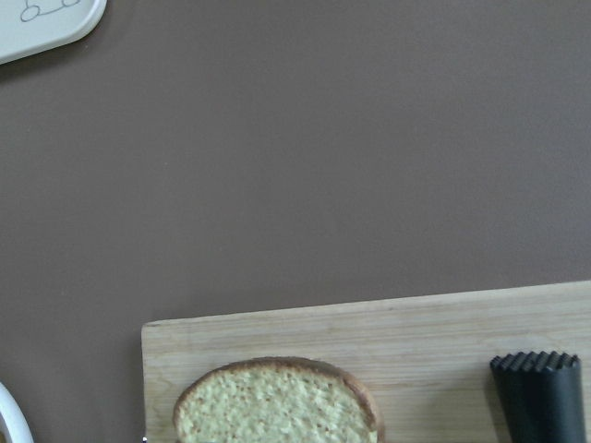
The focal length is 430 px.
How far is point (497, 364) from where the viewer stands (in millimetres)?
165

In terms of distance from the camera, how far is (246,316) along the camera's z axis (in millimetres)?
216

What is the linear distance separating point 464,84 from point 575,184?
73 mm

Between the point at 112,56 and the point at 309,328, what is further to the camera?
the point at 112,56

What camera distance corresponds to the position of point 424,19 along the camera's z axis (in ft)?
0.764

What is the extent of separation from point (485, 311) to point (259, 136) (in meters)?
0.154

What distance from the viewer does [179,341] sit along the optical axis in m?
0.224

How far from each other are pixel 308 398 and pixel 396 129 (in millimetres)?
141

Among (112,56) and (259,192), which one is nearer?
(259,192)

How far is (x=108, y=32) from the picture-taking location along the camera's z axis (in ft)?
0.998

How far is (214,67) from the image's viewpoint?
0.271 m

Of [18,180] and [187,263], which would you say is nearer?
[187,263]

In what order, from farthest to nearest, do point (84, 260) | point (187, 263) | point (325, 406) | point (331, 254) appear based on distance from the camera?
point (84, 260)
point (187, 263)
point (331, 254)
point (325, 406)

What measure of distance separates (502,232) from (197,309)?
17.1cm

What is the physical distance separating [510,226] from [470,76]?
0.264ft

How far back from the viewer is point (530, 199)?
204 millimetres

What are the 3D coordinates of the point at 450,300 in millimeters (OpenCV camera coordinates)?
(68, 36, 190)

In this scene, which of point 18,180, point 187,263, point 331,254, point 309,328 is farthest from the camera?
point 18,180

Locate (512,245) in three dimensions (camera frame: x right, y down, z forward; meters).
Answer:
(0.103, 0.012, 0.203)

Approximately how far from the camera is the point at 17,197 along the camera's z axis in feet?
1.021

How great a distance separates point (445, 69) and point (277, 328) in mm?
160

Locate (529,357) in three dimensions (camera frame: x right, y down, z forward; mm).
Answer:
(92, 54, 168)

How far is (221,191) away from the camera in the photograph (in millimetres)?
258
